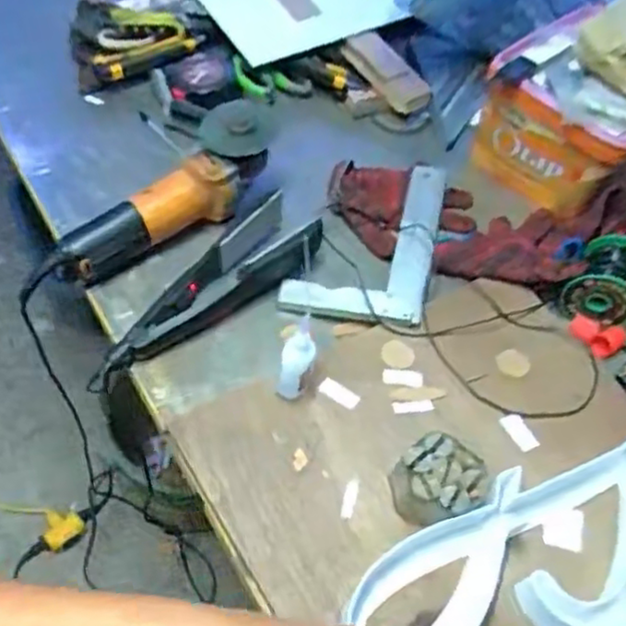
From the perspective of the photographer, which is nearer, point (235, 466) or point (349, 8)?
point (235, 466)

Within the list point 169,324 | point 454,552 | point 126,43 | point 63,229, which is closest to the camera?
point 454,552

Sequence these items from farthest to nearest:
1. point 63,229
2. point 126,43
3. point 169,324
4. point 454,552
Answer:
point 126,43, point 63,229, point 169,324, point 454,552

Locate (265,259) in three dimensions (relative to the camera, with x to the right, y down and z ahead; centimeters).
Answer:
(-5.5, -5.1, 73.0)

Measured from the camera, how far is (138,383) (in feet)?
2.180

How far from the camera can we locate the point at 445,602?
22.04 inches

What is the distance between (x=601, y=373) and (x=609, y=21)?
1.298 ft

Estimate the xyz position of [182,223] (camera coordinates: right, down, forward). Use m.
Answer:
(-0.153, -0.096, 0.772)

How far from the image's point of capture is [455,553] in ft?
1.922

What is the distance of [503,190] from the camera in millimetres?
890

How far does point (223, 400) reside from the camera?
65.1 cm

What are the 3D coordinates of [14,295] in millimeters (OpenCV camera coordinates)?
(-714, -42, 1523)

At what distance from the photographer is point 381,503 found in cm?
62.3

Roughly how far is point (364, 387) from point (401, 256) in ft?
0.595

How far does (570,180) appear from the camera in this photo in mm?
839

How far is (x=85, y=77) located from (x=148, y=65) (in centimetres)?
8.6

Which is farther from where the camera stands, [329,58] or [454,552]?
[329,58]

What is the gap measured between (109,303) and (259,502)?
29.2cm

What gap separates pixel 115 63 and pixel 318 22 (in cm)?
30.8

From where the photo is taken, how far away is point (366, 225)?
2.732 feet

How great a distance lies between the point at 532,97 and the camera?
0.818m

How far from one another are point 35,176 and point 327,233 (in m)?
0.453
